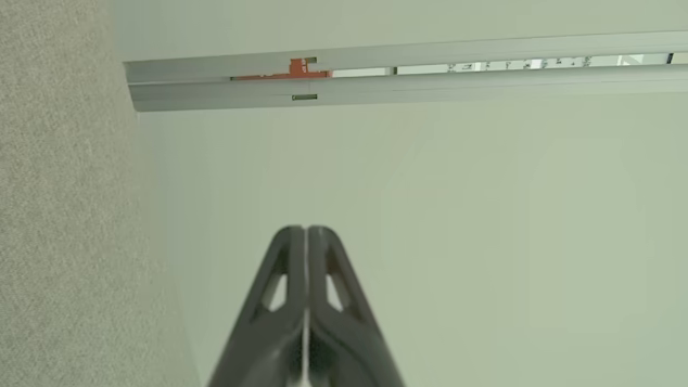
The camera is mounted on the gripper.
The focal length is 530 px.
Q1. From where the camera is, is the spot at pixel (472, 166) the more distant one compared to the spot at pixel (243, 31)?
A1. Yes

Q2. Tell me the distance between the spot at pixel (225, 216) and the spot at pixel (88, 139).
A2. 53.7 centimeters or so.

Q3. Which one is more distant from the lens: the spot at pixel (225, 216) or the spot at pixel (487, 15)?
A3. That's the spot at pixel (225, 216).

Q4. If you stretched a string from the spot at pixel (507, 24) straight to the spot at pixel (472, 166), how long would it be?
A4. It comes to 20.7 centimeters.

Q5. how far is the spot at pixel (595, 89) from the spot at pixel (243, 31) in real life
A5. Roughly 48.5 centimeters.

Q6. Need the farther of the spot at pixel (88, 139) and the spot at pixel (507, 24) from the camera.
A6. The spot at pixel (507, 24) is further.

